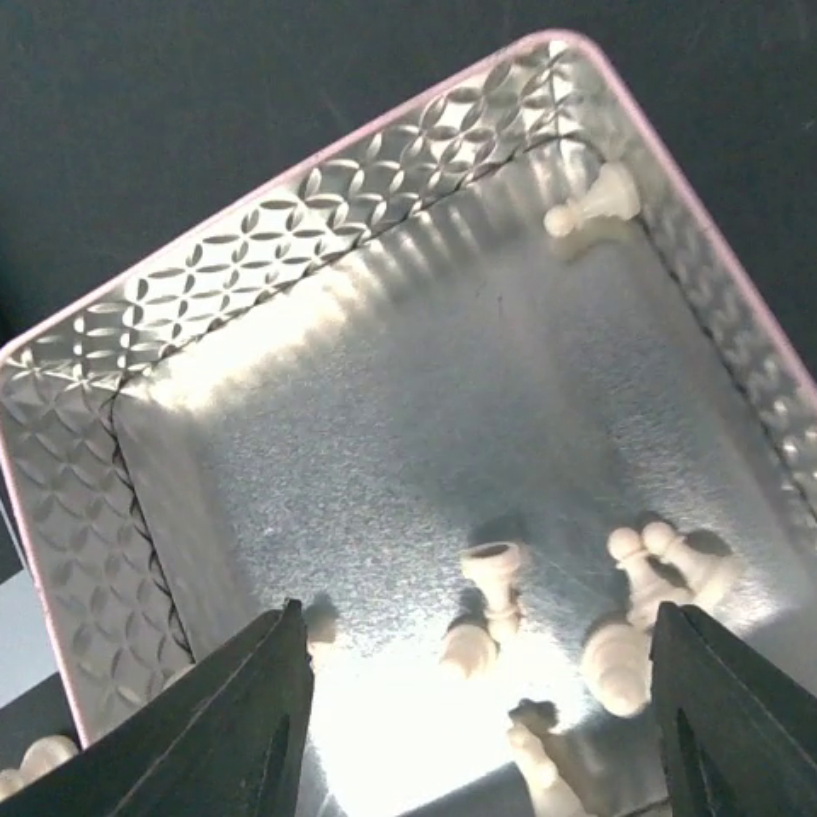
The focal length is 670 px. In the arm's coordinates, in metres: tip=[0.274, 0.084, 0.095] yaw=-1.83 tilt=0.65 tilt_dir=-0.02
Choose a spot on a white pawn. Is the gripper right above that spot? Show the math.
White pawn: pixel (708, 574)
Spot straight below the gripper: (536, 590)
Offset right in the image ≈ 0.041 m
Offset up in the image ≈ 0.006 m
Image right, in the arm's axes = (cos(yaw), sin(yaw)) = (cos(-1.83), sin(-1.83)) = (-0.256, -0.967)
Image up, in the arm's axes = (-sin(yaw), cos(yaw)) = (0.967, -0.256)
Move = offset right × image right + offset up × image up = 0.041 × (-0.256, -0.967) + 0.006 × (0.967, -0.256) = (-0.005, -0.041) m
New position = tip + move = (0.274, 0.084) + (-0.005, -0.041) = (0.269, 0.043) m
Distance to move = √((-0.005)² + (-0.041)²) = 0.041 m
Lined up (within 0.02 m)? 0.041 ≥ 0.02, so no
